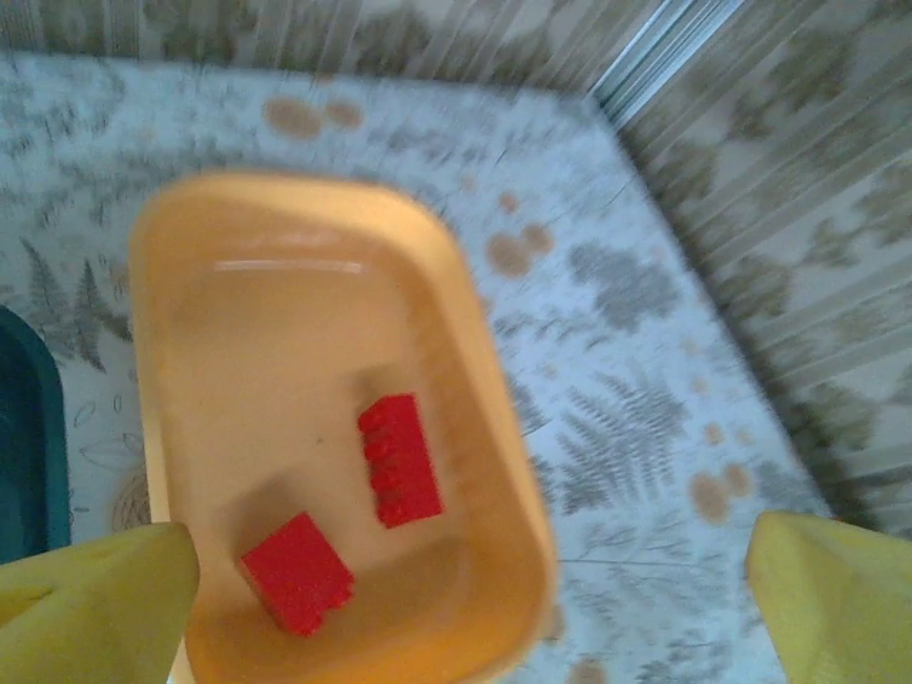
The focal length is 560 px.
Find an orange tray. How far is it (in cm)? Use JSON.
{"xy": [295, 299], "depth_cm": 31.8}
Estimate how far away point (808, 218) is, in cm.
49.5
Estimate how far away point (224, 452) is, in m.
0.27
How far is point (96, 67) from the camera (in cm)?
32.7
